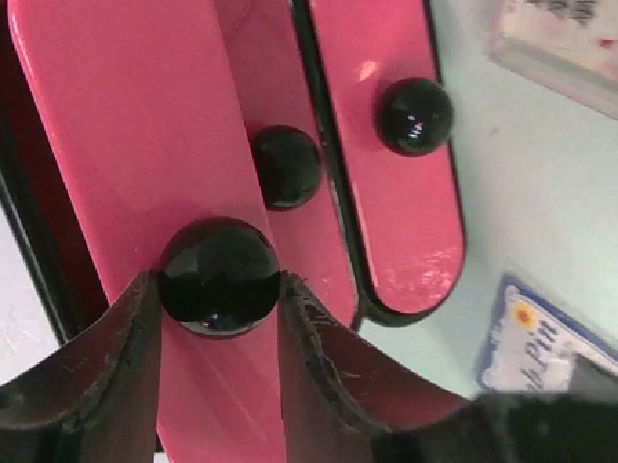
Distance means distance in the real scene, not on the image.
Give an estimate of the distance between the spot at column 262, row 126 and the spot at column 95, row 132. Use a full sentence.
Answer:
The 3D distance between the spot at column 262, row 126 and the spot at column 95, row 132 comes to 8 centimeters.
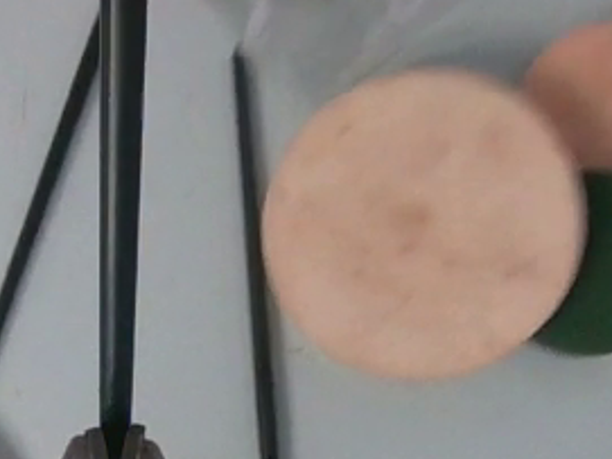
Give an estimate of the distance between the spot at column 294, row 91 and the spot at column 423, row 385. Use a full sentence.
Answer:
The 3D distance between the spot at column 294, row 91 and the spot at column 423, row 385 comes to 10 centimeters.
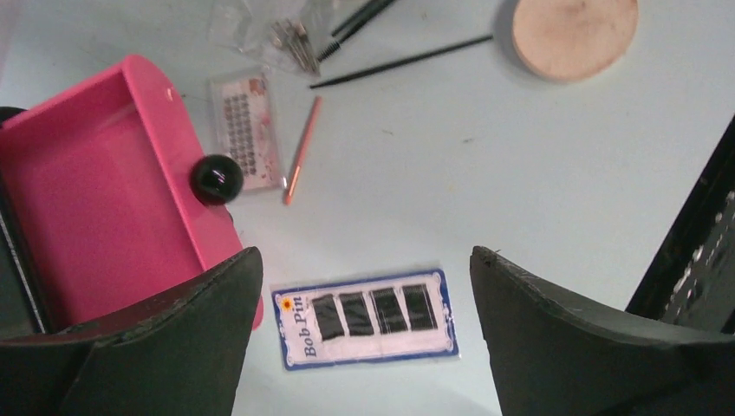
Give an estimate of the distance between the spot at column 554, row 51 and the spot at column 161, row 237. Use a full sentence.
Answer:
The 3D distance between the spot at column 554, row 51 and the spot at column 161, row 237 comes to 32 centimeters.
